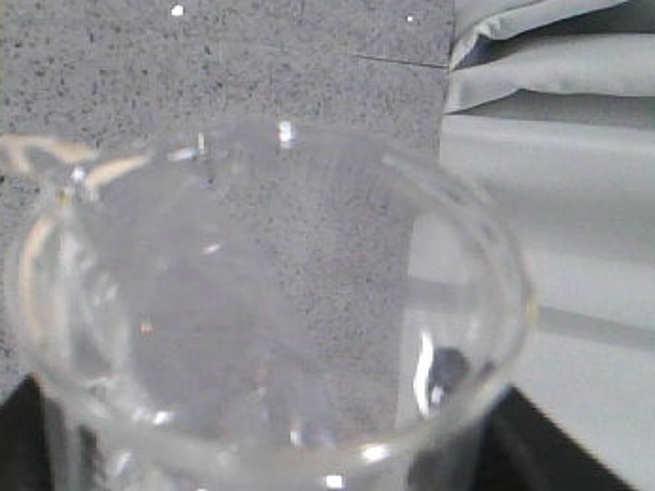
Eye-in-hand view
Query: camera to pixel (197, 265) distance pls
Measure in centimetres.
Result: Depth: 11cm.
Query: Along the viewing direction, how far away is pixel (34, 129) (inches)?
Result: Roughly 13in from the viewpoint.
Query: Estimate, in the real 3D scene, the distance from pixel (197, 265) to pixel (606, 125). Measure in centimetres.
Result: 43cm or so.
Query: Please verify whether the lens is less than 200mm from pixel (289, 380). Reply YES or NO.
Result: YES
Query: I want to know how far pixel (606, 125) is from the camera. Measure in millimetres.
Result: Close to 505mm.
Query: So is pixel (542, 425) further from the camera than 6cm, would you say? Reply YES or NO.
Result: YES
